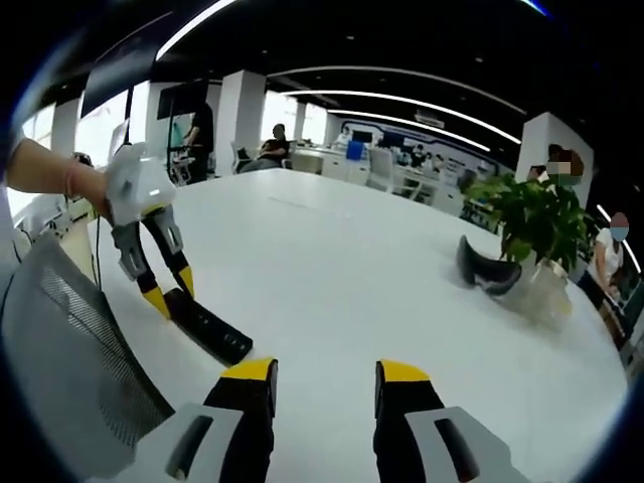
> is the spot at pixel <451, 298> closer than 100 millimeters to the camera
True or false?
False.
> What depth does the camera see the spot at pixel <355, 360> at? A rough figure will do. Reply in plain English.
Along the camera's viewing axis, the spot at pixel <355, 360> is 215 millimeters out.
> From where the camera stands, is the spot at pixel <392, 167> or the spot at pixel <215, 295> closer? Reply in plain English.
Of the spot at pixel <392, 167> and the spot at pixel <215, 295>, the shallower in depth is the spot at pixel <215, 295>.
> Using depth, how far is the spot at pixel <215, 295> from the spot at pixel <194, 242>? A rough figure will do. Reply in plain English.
The distance from the spot at pixel <215, 295> to the spot at pixel <194, 242> is 179 millimeters.
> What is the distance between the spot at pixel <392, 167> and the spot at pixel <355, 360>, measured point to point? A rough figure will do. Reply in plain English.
Between the spot at pixel <392, 167> and the spot at pixel <355, 360>, the distance is 1964 millimeters.
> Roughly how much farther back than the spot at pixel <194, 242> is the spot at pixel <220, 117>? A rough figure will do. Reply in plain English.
In this image, the spot at pixel <220, 117> is behind the spot at pixel <194, 242> by roughly 2621 millimeters.
